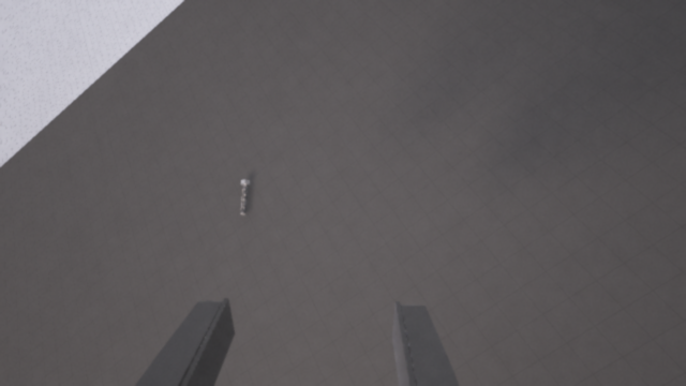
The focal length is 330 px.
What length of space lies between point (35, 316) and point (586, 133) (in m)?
0.34

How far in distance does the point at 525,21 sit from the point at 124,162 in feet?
0.87

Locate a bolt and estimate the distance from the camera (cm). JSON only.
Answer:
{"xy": [244, 195], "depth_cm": 18.3}

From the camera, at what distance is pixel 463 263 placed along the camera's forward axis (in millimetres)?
135

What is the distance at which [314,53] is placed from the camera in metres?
0.20

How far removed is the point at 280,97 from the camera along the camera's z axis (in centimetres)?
20.1

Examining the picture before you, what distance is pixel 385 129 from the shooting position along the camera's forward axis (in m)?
0.17

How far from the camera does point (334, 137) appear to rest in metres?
0.18

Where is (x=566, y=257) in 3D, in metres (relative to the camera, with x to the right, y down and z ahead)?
(0.084, 0.024, 0.123)

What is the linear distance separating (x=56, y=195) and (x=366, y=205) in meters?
0.25

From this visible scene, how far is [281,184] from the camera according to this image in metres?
0.18

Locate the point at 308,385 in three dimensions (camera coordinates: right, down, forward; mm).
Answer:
(-15, 84, 143)

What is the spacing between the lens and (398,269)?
0.14 m

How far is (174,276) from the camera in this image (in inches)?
7.42

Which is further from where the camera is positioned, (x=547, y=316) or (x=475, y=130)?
(x=475, y=130)

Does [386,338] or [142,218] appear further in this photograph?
[142,218]

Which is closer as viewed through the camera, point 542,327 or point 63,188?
point 542,327

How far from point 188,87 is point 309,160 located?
4.90 inches
